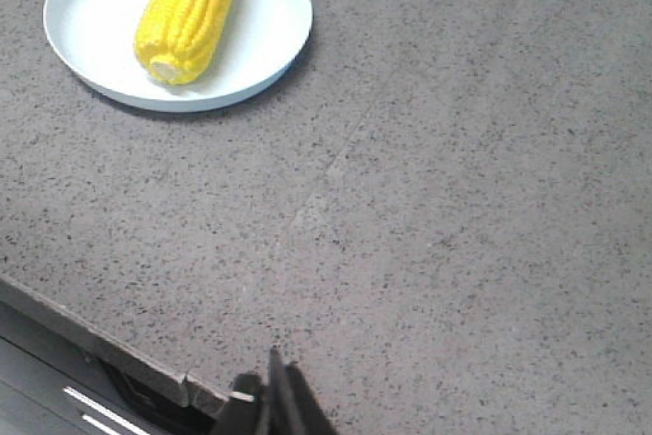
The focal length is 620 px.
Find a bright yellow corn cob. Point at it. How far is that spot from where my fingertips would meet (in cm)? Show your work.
Where the fingertips would meet: at (276, 420), depth ~ 11.7 cm
Bright yellow corn cob: at (181, 27), depth ~ 39.0 cm
Forward = object depth - fingertip depth = 39.0 - 11.7 = 27.3 cm
Right of the fingertips ~ -5.2 cm
Down from the fingertips ~ -16.9 cm
Straight-line distance = sqrt(forward**2 + right**2 + down**2) = sqrt(27.3**2 + (-5.2)**2 + (-16.9)**2) = 32.5 cm
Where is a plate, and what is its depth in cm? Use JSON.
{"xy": [95, 1], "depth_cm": 46.1}
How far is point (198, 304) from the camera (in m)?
0.33
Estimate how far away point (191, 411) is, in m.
0.35
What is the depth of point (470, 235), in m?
0.37
